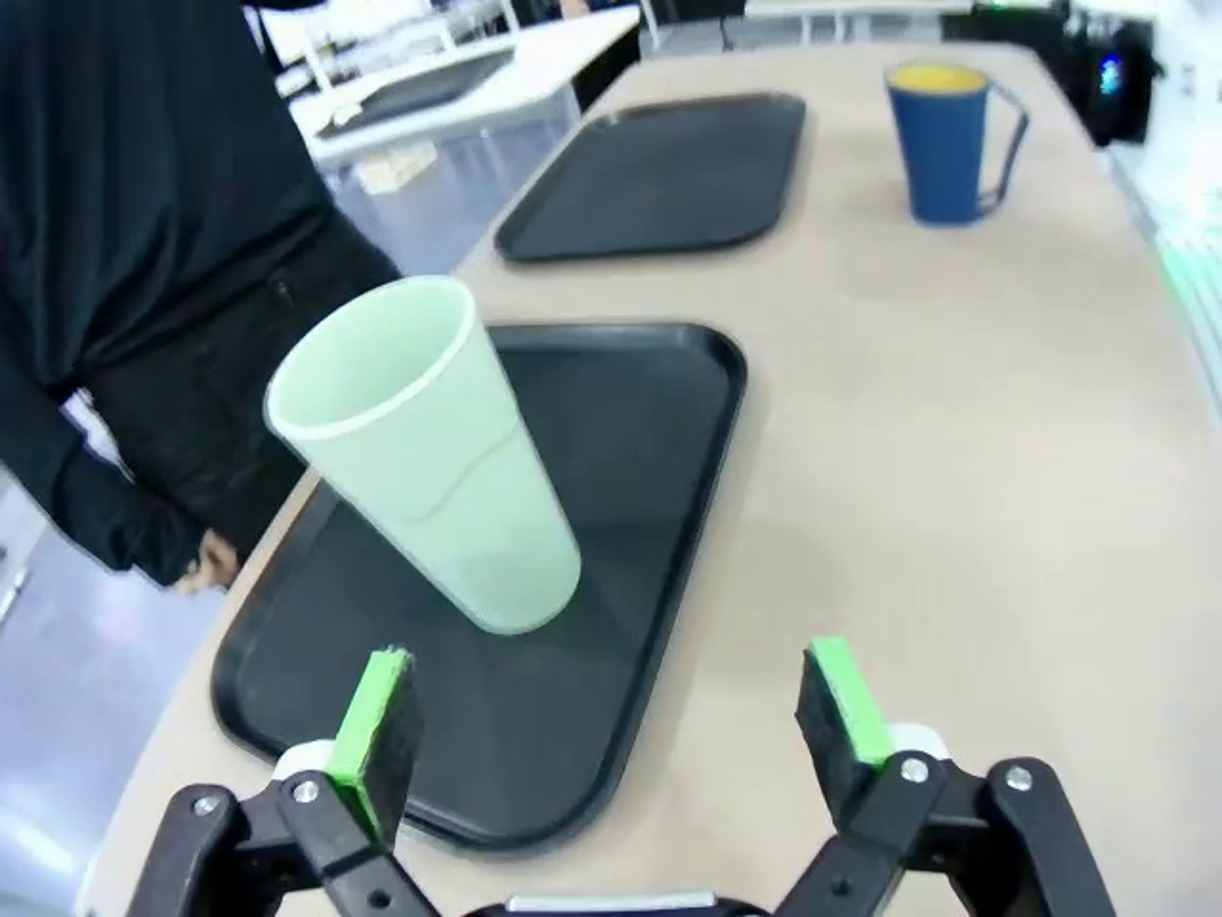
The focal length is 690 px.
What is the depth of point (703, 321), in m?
0.460
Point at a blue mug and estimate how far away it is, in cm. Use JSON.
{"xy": [946, 140], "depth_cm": 40.6}
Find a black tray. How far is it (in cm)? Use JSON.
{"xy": [659, 480], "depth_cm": 37.4}
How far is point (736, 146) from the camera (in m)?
0.632
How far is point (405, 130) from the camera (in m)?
1.114
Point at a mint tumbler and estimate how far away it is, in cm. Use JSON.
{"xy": [430, 461], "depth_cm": 23.4}
